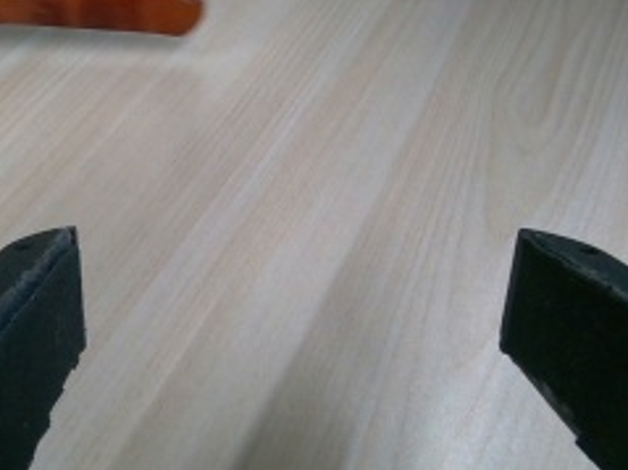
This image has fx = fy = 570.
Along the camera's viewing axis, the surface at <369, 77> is 20 centimeters out.
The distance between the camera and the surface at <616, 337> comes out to 8 centimeters.
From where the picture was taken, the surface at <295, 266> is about 16 centimeters away.
